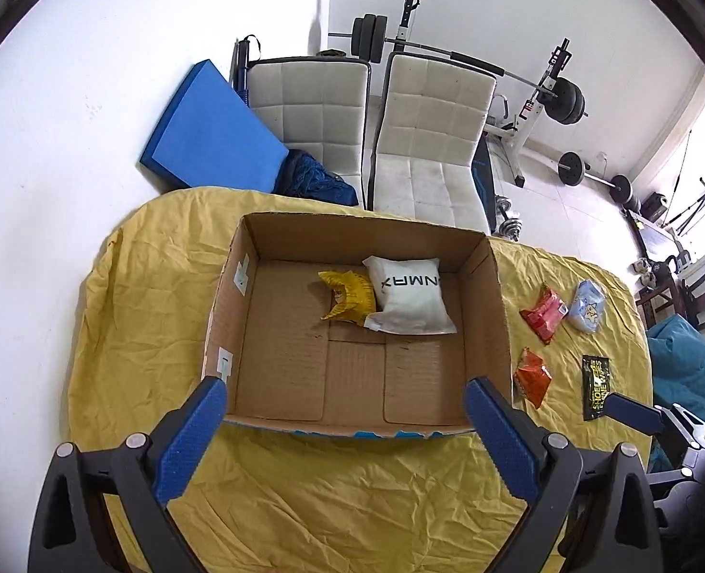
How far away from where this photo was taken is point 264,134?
2.323 ft

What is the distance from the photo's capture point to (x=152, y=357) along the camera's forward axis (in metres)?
0.348

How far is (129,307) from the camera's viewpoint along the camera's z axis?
366 mm

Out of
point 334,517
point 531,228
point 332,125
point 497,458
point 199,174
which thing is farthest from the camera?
point 531,228

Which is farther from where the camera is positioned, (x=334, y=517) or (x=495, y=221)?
(x=495, y=221)

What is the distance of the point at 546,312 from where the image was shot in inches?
16.62

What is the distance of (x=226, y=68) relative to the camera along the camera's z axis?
581mm

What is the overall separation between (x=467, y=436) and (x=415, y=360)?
0.136m

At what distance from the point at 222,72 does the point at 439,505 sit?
1024 millimetres

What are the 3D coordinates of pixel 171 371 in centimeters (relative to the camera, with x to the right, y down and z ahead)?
(-25.1, 11.8, 34.2)

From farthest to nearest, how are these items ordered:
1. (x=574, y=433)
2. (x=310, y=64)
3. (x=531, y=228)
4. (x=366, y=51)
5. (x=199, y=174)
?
1. (x=531, y=228)
2. (x=366, y=51)
3. (x=310, y=64)
4. (x=199, y=174)
5. (x=574, y=433)

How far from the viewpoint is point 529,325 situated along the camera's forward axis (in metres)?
0.436

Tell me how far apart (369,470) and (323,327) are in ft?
0.673

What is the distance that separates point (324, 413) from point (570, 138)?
270.7 centimetres

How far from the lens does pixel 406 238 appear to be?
1.263 ft

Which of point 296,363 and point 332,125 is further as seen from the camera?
point 332,125

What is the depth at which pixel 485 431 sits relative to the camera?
0.089 m

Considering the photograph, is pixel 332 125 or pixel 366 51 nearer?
pixel 332 125

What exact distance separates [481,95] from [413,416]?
3.302ft

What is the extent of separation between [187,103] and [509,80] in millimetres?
2023

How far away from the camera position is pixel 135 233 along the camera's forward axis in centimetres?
39.9

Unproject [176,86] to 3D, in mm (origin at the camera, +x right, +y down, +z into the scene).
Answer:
(-365, -425, 428)

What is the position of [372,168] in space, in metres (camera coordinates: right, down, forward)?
(0.074, -0.431, 1.011)
